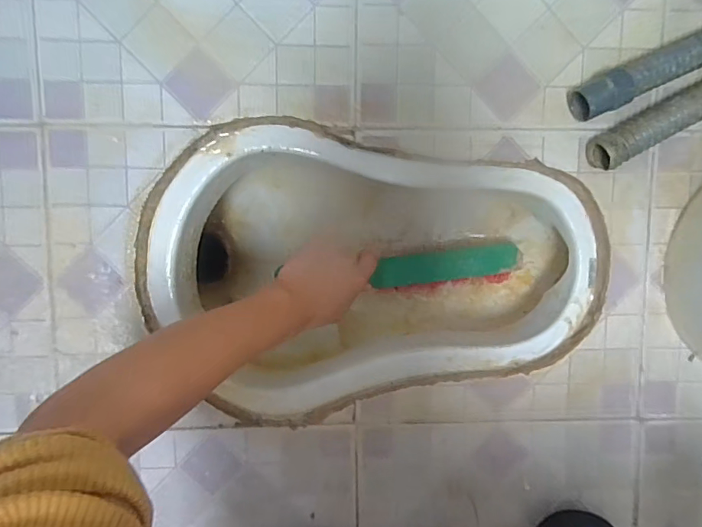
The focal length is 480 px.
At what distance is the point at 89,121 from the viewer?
17.33 inches

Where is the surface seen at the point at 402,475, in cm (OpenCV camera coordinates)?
(5.4, 22.1, 49.8)

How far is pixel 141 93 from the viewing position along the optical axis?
17.37 inches

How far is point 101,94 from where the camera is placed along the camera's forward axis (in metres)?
0.440

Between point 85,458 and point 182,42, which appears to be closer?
point 85,458

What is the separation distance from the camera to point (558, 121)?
46.8 centimetres

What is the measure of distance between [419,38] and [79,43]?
0.314 meters

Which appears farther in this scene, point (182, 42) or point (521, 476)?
point (521, 476)

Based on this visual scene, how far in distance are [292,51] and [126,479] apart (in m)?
0.374

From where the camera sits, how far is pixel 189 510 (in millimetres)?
482

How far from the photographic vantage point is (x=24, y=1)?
42.6 cm

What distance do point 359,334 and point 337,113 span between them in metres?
0.278

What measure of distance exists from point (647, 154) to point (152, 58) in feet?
1.588

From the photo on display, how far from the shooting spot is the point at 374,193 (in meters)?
0.601

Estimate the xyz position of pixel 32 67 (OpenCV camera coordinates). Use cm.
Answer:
(-29.1, -17.9, 43.3)

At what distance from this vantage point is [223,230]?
68.0 cm

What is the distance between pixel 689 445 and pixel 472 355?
9.85 inches

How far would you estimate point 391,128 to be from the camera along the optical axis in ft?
1.517

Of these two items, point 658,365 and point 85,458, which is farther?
point 658,365

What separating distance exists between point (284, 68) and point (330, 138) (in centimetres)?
7.7

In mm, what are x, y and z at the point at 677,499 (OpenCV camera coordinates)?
(351, 253, 513)

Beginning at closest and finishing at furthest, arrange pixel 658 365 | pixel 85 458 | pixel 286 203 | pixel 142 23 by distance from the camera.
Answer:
1. pixel 85 458
2. pixel 142 23
3. pixel 658 365
4. pixel 286 203

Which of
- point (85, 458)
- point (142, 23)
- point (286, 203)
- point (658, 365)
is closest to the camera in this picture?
point (85, 458)
